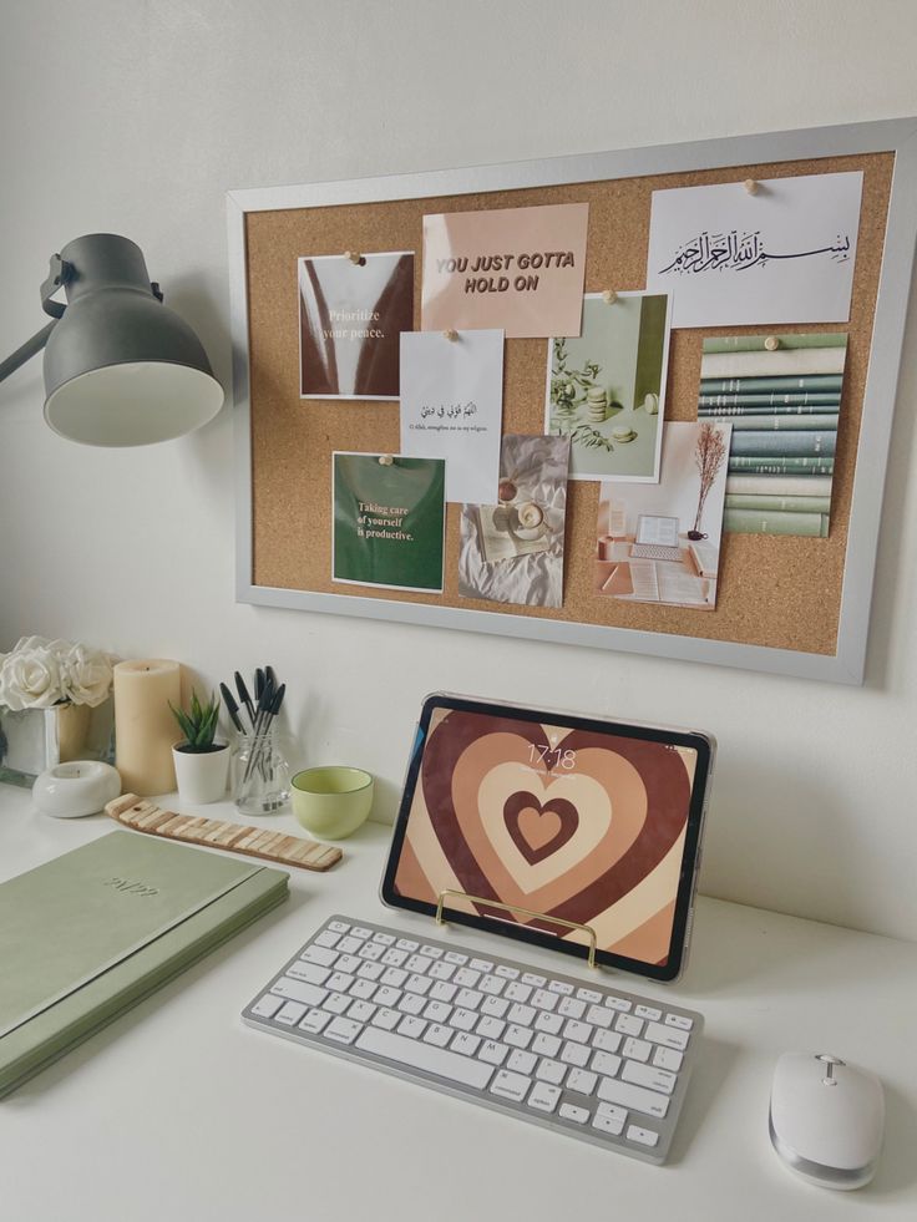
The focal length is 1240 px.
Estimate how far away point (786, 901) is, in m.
1.01
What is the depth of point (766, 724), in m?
0.99
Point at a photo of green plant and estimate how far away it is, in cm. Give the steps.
Pixel: (612, 388)
Edges: (602, 477), (622, 293)
Size in the image = sqrt((622 - 602)^2 + (477 - 293)^2) = 185 px
True size ≈ 14.8 cm
Distance = focal length * true size / size in the image = 1240 * 14.8 / 185 = 99.2 cm
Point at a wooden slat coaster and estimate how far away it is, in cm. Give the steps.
Pixel: (222, 833)
Edges: (105, 809), (337, 861)
Size in the image = sqrt((337 - 105)^2 + (861 - 809)^2) = 238 px
True size ≈ 20.9 cm
Distance = focal length * true size / size in the image = 1240 * 20.9 / 238 = 108.9 cm
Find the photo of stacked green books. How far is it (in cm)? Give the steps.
Pixel: (775, 427)
Edges: (763, 335), (783, 532)
Size in the image = sqrt((783 - 763)^2 + (532 - 335)^2) = 198 px
True size ≈ 15.0 cm
Distance = focal length * true size / size in the image = 1240 * 15.0 / 198 = 93.9 cm
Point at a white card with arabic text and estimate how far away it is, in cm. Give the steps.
Pixel: (455, 407)
Edges: (440, 331), (470, 502)
Size in the image = sqrt((470 - 440)^2 + (502 - 331)^2) = 174 px
True size ≈ 14.7 cm
Distance = focal length * true size / size in the image = 1240 * 14.7 / 174 = 104.8 cm
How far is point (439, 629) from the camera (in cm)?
110.4
